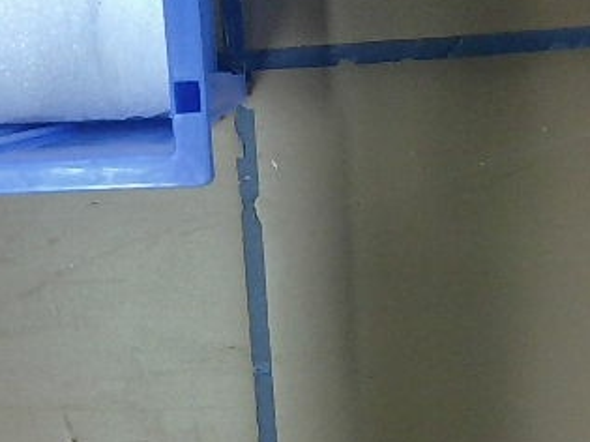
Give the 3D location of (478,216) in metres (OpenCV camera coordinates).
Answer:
(0.091, -0.002, 0.431)

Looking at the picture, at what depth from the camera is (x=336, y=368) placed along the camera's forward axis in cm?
44.8

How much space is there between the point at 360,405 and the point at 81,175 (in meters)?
0.220

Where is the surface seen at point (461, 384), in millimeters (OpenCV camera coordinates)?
(87, 85, 447)

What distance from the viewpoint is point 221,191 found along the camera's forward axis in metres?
0.434

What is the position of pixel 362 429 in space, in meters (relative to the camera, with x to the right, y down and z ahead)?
(0.036, 0.110, 0.453)

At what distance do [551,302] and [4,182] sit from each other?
0.901 ft

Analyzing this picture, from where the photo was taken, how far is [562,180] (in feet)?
1.400

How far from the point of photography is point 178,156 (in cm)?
29.0

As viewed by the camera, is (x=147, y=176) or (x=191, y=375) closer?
(x=147, y=176)

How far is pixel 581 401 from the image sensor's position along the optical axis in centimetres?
44.6

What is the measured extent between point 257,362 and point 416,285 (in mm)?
91

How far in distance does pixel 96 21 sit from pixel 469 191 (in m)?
0.193

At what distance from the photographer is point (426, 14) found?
416 mm

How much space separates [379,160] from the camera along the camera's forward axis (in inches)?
16.86

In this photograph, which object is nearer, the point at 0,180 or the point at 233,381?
the point at 0,180

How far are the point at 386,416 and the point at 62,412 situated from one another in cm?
17.1

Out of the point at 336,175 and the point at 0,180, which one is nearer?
the point at 0,180

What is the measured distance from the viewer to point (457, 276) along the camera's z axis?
43.7cm

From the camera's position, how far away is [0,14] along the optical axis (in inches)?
15.38

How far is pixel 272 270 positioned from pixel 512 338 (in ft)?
0.418
